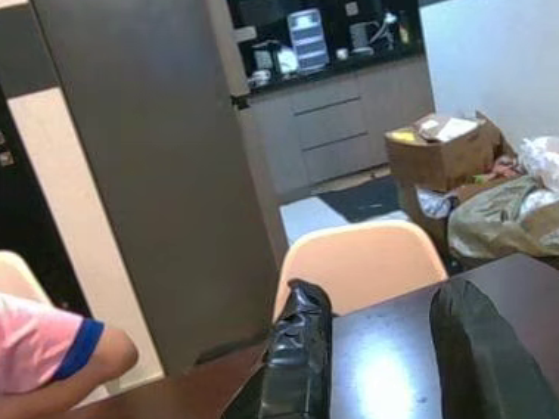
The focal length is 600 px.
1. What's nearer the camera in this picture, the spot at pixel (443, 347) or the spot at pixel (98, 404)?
The spot at pixel (443, 347)
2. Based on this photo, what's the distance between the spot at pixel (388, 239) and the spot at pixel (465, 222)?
98.4 cm
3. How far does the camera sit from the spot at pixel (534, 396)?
6.7 cm
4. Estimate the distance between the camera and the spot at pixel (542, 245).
155.6 cm
